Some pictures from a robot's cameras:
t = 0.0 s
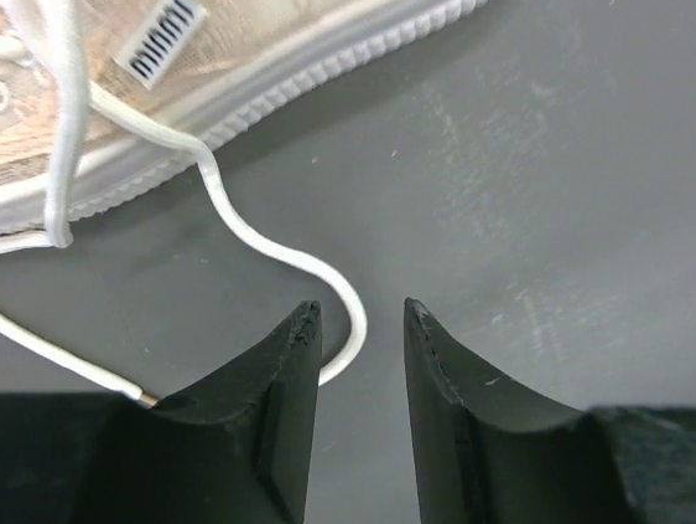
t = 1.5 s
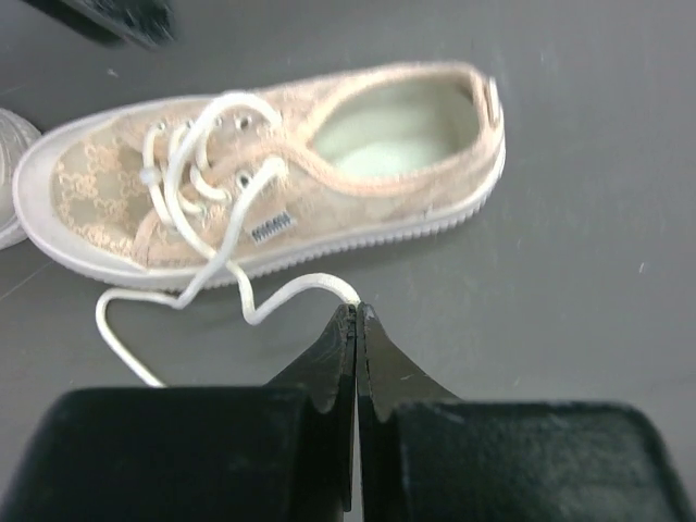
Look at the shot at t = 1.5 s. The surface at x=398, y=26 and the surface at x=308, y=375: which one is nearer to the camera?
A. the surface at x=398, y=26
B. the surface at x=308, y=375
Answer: B
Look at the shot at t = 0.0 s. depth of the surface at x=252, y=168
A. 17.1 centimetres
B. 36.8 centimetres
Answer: A
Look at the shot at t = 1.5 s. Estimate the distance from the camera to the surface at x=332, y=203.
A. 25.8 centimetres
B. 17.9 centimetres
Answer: B
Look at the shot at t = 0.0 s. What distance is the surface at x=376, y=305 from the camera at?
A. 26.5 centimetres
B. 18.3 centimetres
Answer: B
